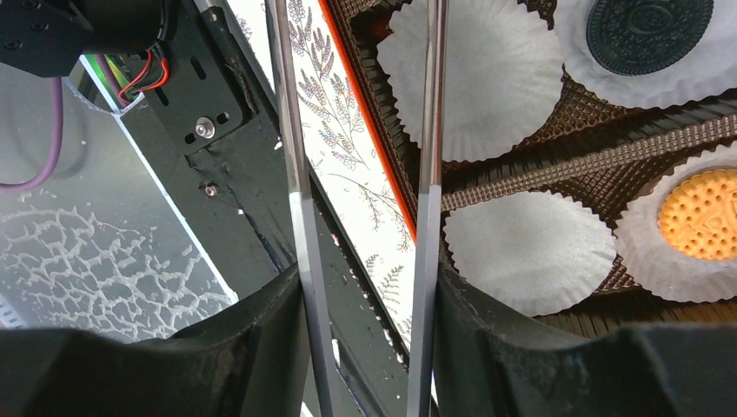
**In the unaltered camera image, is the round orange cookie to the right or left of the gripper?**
right

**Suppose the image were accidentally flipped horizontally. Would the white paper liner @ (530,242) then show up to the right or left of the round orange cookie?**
right

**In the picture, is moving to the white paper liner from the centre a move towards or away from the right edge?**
towards

